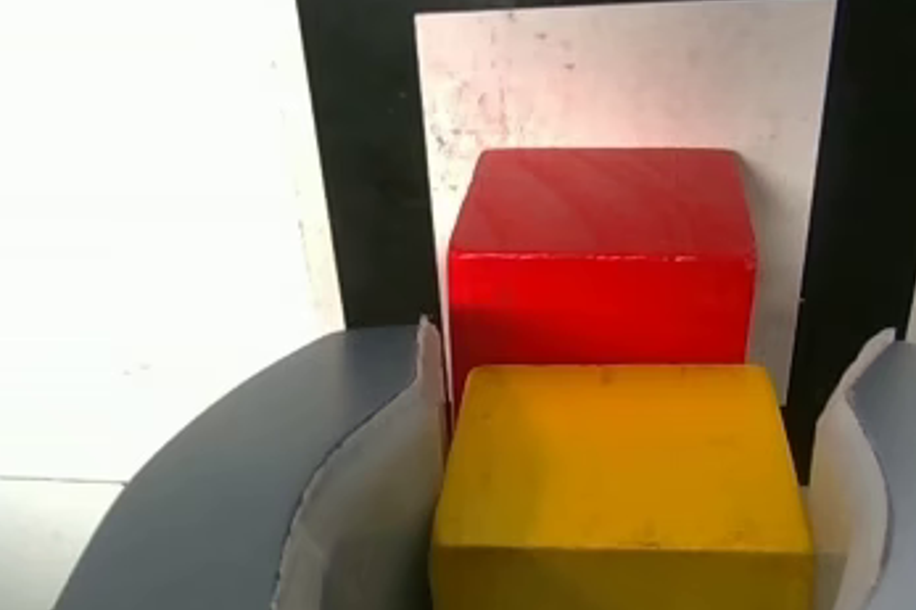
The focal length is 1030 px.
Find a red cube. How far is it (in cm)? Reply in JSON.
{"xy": [603, 281], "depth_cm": 13.4}
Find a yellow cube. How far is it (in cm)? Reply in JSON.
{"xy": [621, 553], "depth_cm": 10.7}
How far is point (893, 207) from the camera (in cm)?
16.2
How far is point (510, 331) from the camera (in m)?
0.139
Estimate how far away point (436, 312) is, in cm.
18.5
